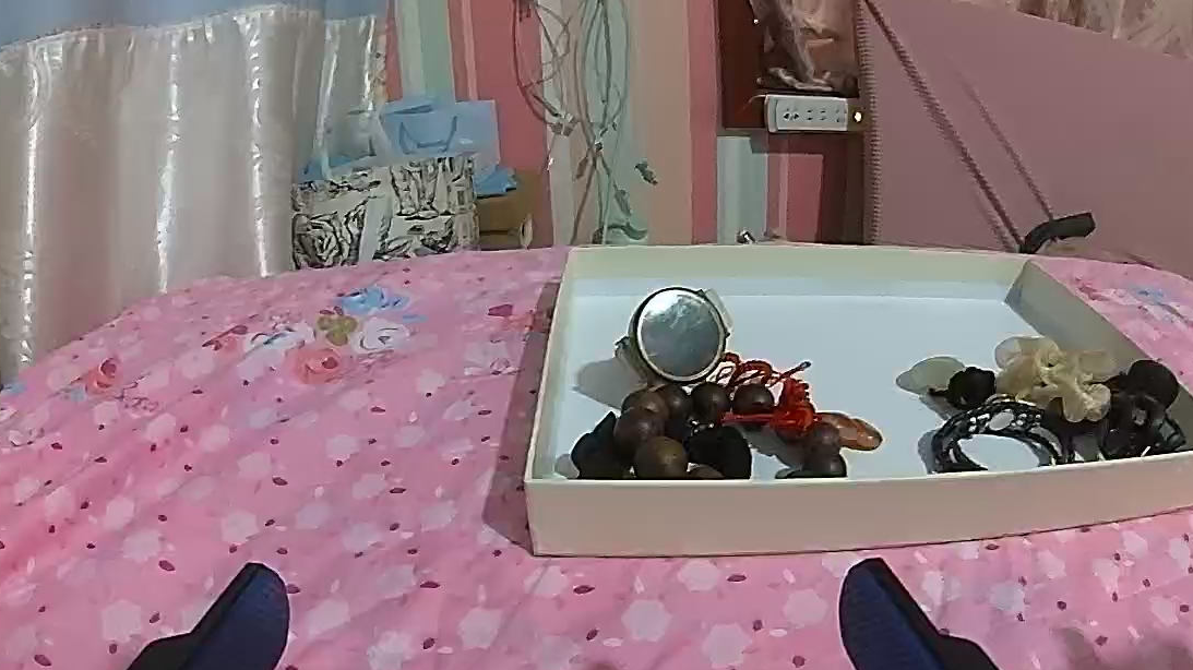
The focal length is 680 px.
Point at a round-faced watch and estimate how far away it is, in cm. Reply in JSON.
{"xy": [676, 338], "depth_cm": 29.2}
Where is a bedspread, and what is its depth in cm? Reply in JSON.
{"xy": [234, 451], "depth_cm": 28.6}
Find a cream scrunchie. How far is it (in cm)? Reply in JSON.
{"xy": [1052, 374], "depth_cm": 25.0}
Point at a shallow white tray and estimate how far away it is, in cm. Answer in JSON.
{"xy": [878, 518], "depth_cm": 21.5}
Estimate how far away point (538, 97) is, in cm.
107.2
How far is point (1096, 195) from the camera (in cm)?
93.2
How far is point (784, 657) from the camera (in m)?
0.186
